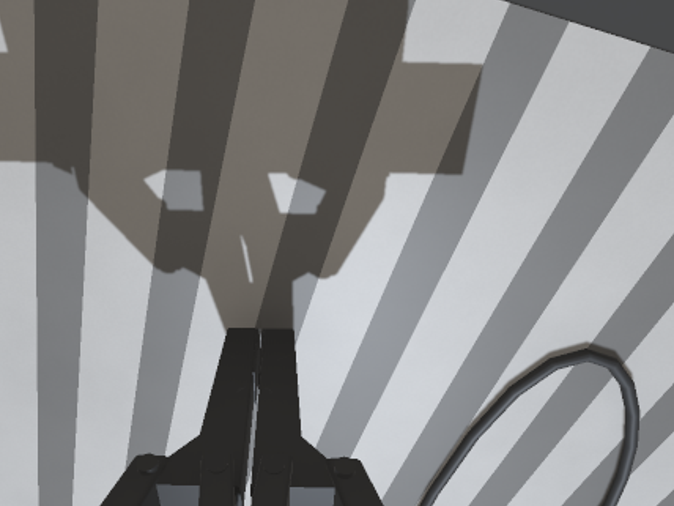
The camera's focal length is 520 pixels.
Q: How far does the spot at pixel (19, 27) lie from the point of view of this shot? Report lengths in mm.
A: 113 millimetres.
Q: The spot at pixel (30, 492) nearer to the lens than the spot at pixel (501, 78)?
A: No.
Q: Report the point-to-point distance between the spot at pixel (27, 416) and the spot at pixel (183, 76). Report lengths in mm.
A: 135 millimetres.
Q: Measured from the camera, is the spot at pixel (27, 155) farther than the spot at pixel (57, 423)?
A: No.
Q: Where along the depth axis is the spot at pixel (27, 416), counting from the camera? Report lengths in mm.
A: 172 millimetres.
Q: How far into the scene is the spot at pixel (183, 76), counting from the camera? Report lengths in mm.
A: 120 millimetres.
